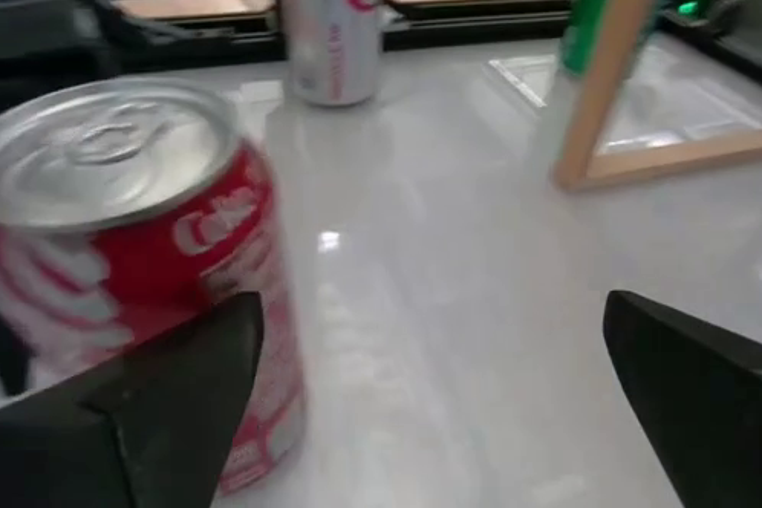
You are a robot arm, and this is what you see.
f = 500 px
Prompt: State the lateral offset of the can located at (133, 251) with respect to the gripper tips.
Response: 5.9 centimetres left

